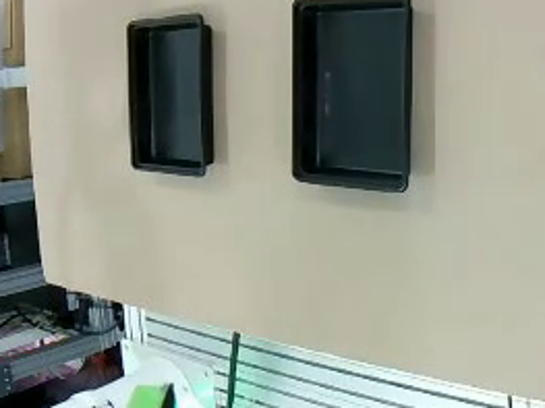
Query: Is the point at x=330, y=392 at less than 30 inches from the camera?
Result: no
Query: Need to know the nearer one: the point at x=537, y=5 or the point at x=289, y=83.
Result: Of the point at x=537, y=5 and the point at x=289, y=83, nearest the camera position is the point at x=537, y=5.
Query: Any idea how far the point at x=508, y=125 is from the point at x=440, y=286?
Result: The actual distance between the point at x=508, y=125 and the point at x=440, y=286 is close to 6.9 inches.
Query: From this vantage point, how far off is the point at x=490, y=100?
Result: The estimated depth of the point at x=490, y=100 from the camera is 25.5 inches.
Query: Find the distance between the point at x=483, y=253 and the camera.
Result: The z-distance from the camera to the point at x=483, y=253 is 26.5 inches.
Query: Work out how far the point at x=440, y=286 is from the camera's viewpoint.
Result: The point at x=440, y=286 lies at roughly 28.0 inches from the camera.
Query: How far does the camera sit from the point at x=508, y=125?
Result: The point at x=508, y=125 appears at a camera distance of 25.1 inches.
